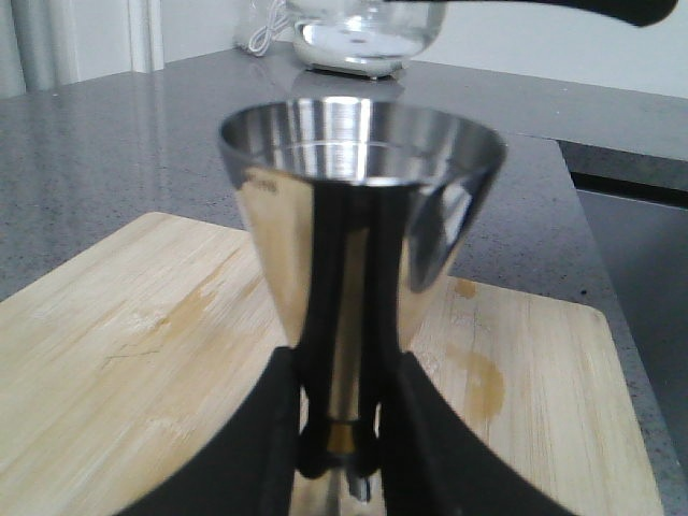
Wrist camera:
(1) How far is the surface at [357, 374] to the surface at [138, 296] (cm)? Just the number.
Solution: 19.6
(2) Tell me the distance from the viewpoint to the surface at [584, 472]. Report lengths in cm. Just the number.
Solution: 19.0
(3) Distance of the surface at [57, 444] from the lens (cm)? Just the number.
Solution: 17.9
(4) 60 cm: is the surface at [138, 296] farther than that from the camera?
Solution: no
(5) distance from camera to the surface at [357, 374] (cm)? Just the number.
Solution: 8.9
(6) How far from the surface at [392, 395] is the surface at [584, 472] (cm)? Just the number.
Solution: 13.7
